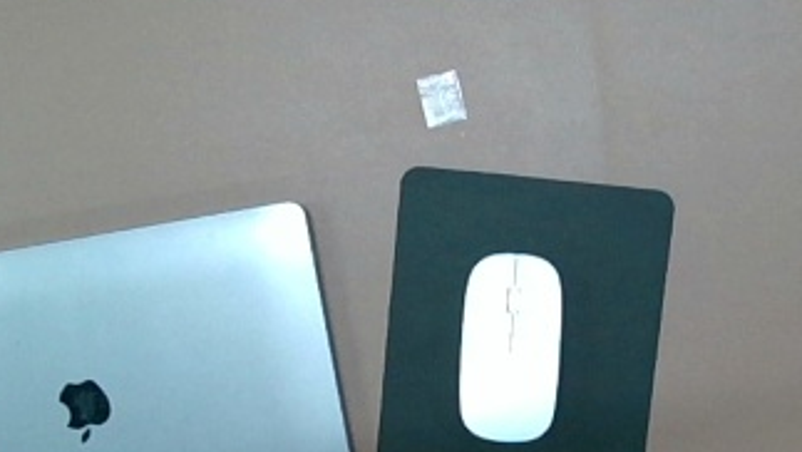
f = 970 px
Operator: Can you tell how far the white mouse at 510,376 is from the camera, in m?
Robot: Roughly 0.584 meters.
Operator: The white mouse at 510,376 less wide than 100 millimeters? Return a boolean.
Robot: true
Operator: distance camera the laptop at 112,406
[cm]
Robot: I'd estimate 57.9 centimeters.
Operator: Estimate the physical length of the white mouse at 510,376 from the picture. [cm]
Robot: Looks like 11.3 centimeters.
